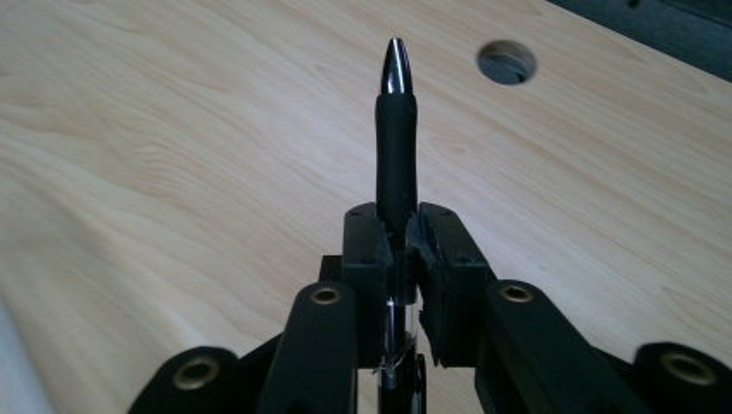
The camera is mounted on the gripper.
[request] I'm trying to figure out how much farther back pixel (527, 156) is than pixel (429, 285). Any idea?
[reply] 0.194 meters.
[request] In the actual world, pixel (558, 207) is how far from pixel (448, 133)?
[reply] 0.094 meters.
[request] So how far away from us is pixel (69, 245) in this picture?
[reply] 0.254 meters.
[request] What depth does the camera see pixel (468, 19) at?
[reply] 0.328 meters.
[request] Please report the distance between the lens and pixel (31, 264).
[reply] 0.249 meters.
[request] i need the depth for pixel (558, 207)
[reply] 0.258 meters.
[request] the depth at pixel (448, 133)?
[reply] 0.283 meters.
